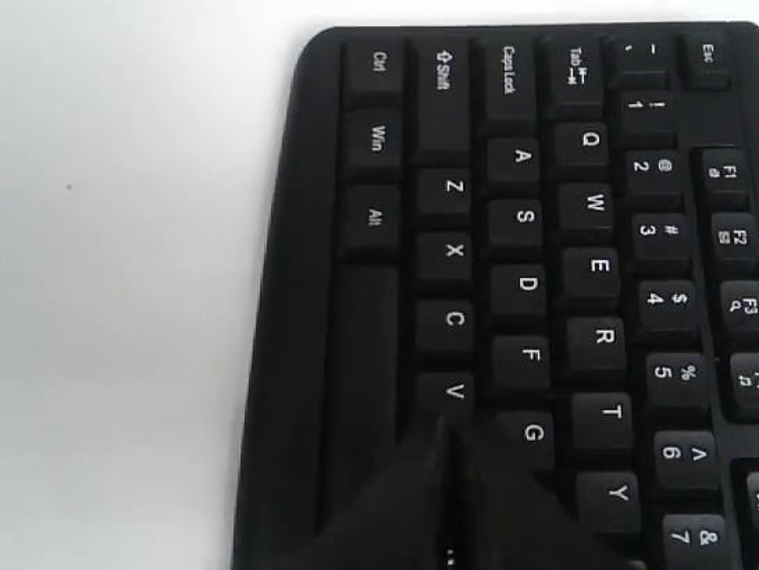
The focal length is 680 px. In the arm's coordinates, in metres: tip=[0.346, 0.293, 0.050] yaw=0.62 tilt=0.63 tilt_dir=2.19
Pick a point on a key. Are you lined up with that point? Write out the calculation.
Key: pixel (442, 56)
Spot straight below the gripper: (446, 497)
Gap right in the image ≈ -0.002 m
Gap up in the image ≈ 0.122 m
Image right, in the arm's axes = (cos(yaw), sin(yaw)) = (cos(0.62), sin(0.62)) = (0.814, 0.581)
Image up, in the arm's axes = (-sin(yaw), cos(yaw)) = (-0.581, 0.814)
Move = gap right · image right + gap up · image up = -0.002 · (0.814, 0.581) + 0.122 · (-0.581, 0.814) = (-0.073, 0.098) m
Target = tip + move = (0.346, 0.293) + (-0.073, 0.098) = (0.273, 0.391) m
Length of the move = √((-0.073)² + 0.098²) = 0.122 m
Lined up (within 0.02 m)? 0.122 ≥ 0.02, so no
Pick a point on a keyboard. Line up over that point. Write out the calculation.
Keyboard: pixel (533, 228)
Spot straight below the gripper: (446, 497)
Gap right in the image ≈ 0.022 m
Gap up in the image ≈ 0.068 m
Image right, in the arm's axes = (cos(yaw), sin(yaw)) = (cos(0.62), sin(0.62)) = (0.814, 0.581)
Image up, in the arm's axes = (-sin(yaw), cos(yaw)) = (-0.581, 0.814)
Move = gap right · image right + gap up · image up = 0.022 · (0.814, 0.581) + 0.068 · (-0.581, 0.814) = (-0.022, 0.068) m
Target = tip + move = (0.346, 0.293) + (-0.022, 0.068) = (0.324, 0.361) m
Length of the move = √((-0.022)² + 0.068²) = 0.071 m
Lined up to begin with (within 0.02 m)? 0.071 ≥ 0.02, so no
